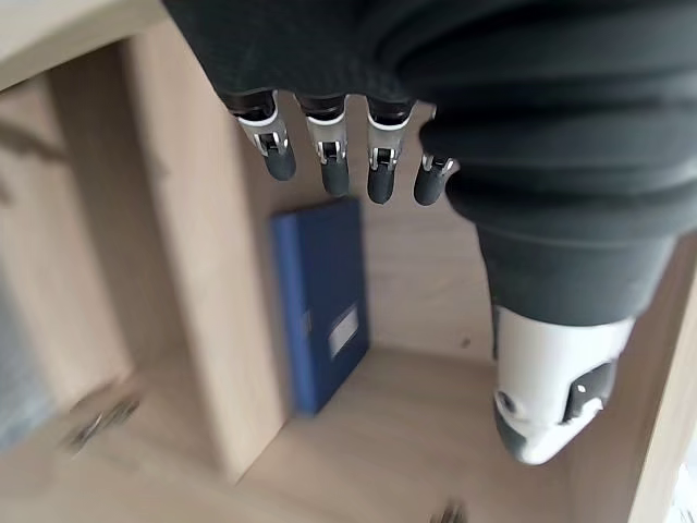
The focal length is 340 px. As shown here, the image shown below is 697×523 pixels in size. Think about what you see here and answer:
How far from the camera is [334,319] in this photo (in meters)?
0.53

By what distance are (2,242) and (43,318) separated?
0.13 meters

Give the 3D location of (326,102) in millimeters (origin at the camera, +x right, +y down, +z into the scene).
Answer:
(-12, -71, 137)

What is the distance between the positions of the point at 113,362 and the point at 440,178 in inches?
27.54

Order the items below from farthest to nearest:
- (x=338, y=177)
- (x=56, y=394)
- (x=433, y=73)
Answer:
(x=56, y=394) > (x=338, y=177) > (x=433, y=73)

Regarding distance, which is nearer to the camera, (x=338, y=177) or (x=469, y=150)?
(x=469, y=150)

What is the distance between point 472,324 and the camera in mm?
589

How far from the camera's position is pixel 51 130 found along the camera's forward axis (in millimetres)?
519

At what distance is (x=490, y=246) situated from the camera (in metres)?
0.06

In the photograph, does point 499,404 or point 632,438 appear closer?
point 499,404

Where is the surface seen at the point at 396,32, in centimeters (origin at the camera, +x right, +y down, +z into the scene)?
(0.6, -3.9, 5.3)

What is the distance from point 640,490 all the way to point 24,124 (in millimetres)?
801

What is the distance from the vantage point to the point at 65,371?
0.56 m

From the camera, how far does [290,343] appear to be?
0.46 metres

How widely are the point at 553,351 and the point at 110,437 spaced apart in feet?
2.10

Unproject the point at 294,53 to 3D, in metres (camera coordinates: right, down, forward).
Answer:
(-0.012, -0.044, 0.067)

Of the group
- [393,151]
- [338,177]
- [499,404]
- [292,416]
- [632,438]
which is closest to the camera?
[499,404]

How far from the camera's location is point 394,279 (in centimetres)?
61.2

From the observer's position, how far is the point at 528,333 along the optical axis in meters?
0.07

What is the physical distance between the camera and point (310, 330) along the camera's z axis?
1.526 feet

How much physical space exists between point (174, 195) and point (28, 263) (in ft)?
1.31

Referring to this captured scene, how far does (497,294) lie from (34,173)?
691 millimetres
